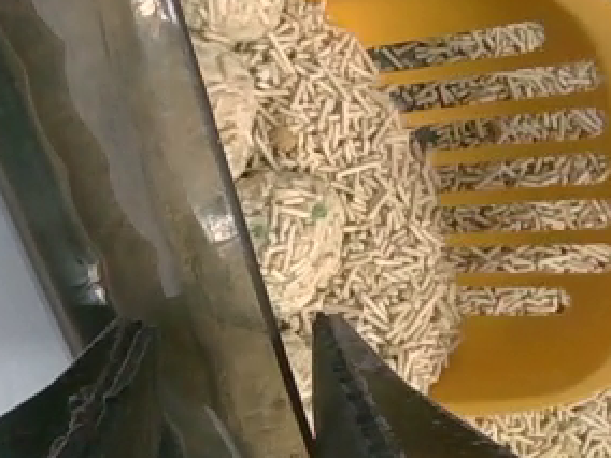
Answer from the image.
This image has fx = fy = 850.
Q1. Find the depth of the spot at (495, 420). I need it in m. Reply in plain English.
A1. It's roughly 0.233 m from the lens.

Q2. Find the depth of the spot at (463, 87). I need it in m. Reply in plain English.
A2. It's roughly 0.224 m from the lens.

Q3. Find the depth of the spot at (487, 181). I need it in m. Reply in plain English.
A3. It's roughly 0.228 m from the lens.

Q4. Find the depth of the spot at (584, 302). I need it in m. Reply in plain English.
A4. It's roughly 0.194 m from the lens.

